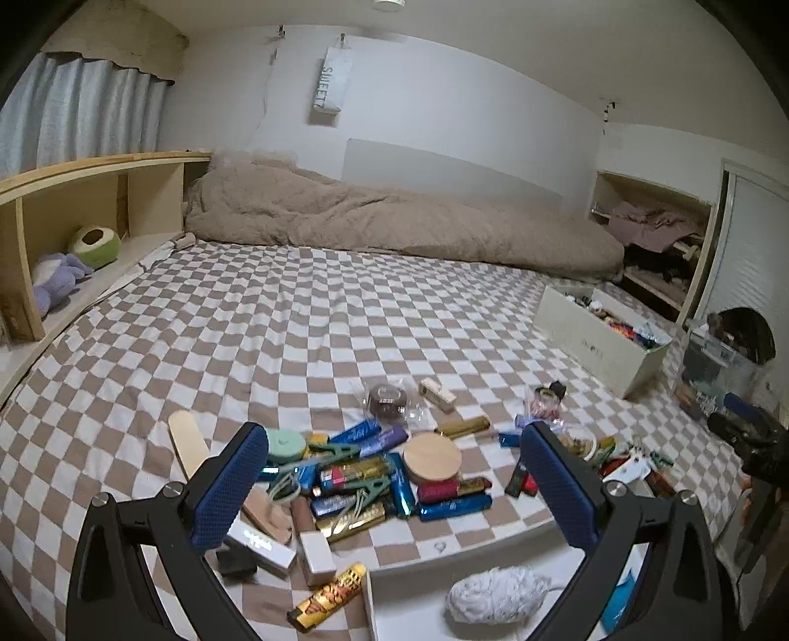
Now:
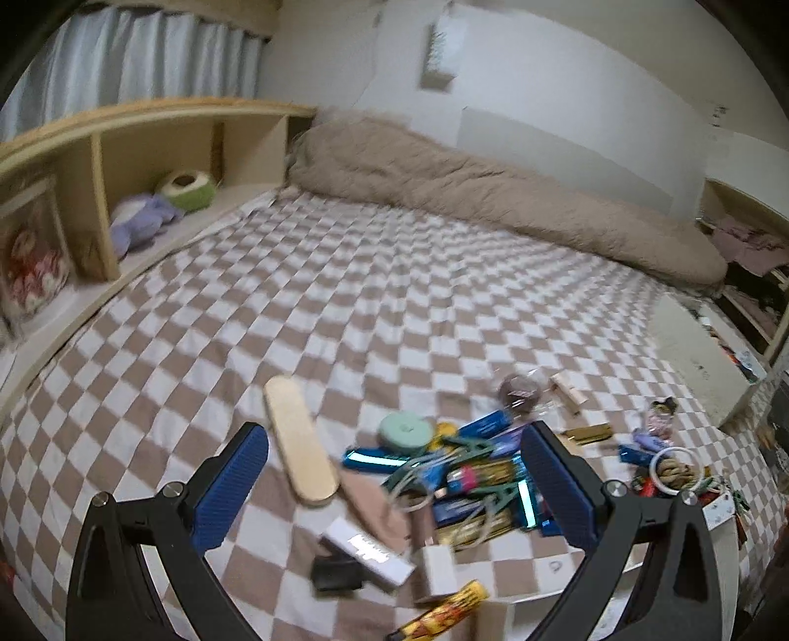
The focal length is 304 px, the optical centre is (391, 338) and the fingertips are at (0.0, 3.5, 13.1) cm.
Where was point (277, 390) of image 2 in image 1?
[178, 422]
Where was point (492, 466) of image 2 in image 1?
[361, 464]
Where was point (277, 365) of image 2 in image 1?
[178, 402]
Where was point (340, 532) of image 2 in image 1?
[234, 529]
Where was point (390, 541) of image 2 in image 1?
[274, 533]
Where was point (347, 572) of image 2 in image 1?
[243, 560]
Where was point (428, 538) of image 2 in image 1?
[308, 530]
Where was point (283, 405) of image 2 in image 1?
[183, 434]
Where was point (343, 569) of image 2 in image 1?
[240, 558]
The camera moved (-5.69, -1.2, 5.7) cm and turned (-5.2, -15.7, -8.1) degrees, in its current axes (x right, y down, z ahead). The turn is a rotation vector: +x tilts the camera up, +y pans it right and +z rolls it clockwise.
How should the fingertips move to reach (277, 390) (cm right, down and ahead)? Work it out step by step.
Same point in image 1: (178, 422)
Lens distortion: too large to triangulate
Depth ≈ 27.4 cm
Right of the camera ≈ -11.0 cm
Down from the camera ≈ 4.9 cm
From the fingertips = (right, down, depth) − fingertips = (-11.0, 4.9, 27.4) − (0.0, 3.5, 13.1) = (-11.0, 1.4, 14.3) cm
Between the fingers? no
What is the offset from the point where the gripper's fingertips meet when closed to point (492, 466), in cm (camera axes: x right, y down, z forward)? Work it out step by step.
Same point in image 1: (361, 464)
Lens distortion: too large to triangulate
Depth ≈ 24.6 cm
Right of the camera ≈ 9.1 cm
Down from the camera ≈ 11.5 cm
From the fingertips = (right, down, depth) − fingertips = (9.1, 11.5, 24.6) − (0.0, 3.5, 13.1) = (9.1, 8.0, 11.5) cm
Between the fingers? no
